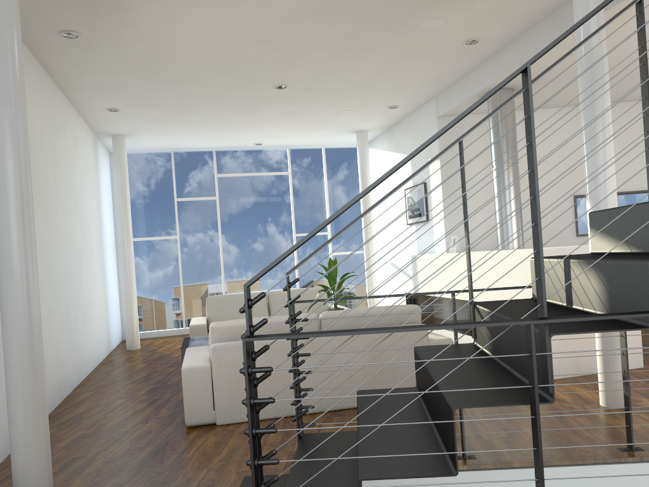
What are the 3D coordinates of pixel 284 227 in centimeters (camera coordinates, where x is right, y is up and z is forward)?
(-55, 42, 774)

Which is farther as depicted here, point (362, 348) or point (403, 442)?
point (362, 348)

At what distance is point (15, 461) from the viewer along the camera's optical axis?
228 cm

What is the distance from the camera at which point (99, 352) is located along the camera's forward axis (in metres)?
5.56

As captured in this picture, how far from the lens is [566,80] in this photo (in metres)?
4.63

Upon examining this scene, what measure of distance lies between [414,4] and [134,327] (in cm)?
454

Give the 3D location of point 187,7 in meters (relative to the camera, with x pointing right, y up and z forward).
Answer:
(-0.81, 1.47, 3.30)

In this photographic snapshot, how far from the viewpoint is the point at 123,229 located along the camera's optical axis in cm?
626

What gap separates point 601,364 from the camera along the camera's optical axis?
2961 millimetres

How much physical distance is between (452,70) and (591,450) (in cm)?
344

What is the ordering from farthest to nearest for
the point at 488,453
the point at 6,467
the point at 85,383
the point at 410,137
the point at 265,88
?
the point at 410,137 → the point at 265,88 → the point at 85,383 → the point at 6,467 → the point at 488,453

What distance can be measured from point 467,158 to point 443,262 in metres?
1.26

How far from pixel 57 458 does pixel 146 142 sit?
4708 mm

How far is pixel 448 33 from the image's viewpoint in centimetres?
397

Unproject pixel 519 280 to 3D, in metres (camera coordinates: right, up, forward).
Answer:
(1.33, -0.15, 3.82)

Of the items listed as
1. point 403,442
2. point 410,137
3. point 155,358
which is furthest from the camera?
point 410,137

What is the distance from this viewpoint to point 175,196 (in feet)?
24.2

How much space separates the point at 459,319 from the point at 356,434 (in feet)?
8.93

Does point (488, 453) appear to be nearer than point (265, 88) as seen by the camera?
Yes

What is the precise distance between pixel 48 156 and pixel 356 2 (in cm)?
243

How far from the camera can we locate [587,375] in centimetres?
368

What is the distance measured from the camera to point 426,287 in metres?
5.37
